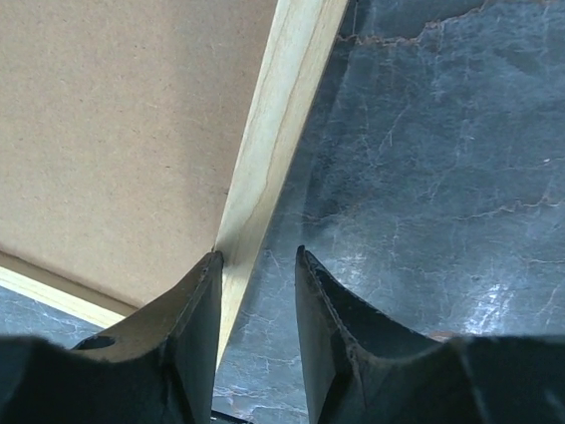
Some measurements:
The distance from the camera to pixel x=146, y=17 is 115 millimeters.
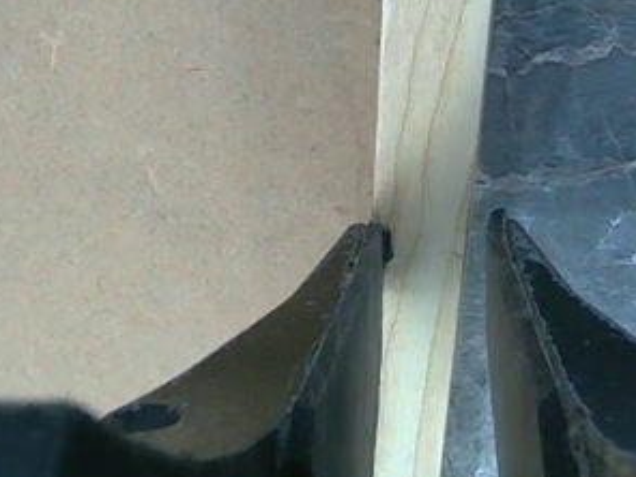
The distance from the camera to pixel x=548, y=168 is 152 millimeters.
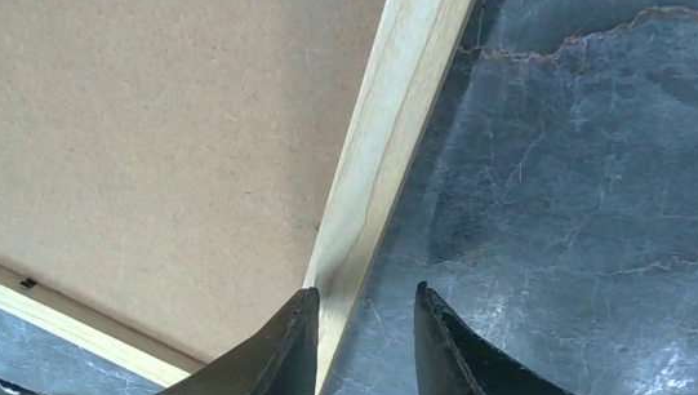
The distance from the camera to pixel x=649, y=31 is 109 millimeters.
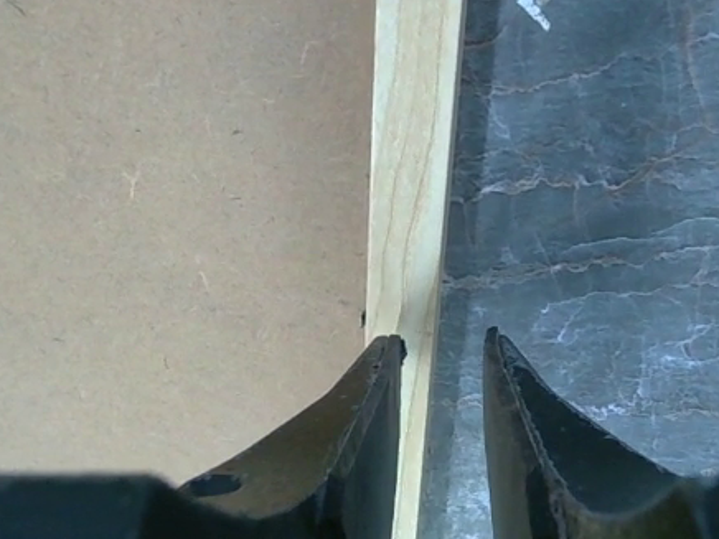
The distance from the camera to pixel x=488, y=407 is 125 millimeters.
